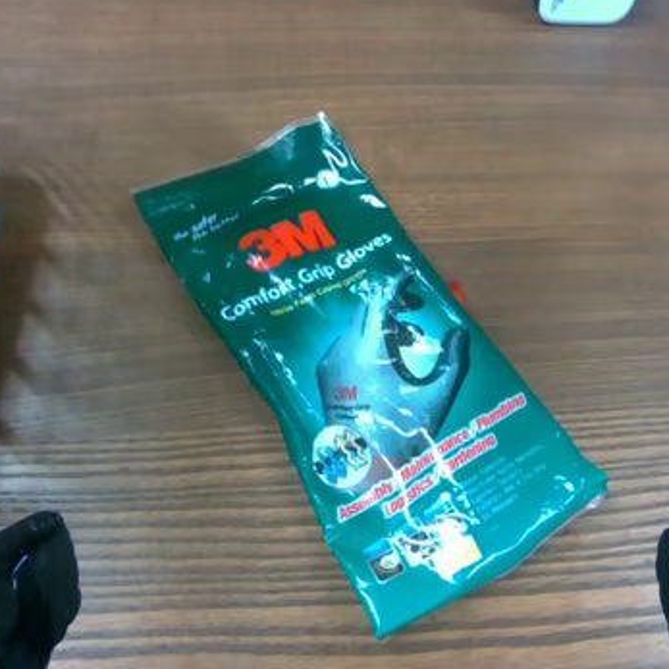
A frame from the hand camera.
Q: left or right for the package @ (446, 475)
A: right
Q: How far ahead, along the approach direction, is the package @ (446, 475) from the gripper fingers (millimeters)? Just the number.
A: 178
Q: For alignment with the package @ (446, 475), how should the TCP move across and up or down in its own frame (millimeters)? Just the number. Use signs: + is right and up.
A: (35, -134)
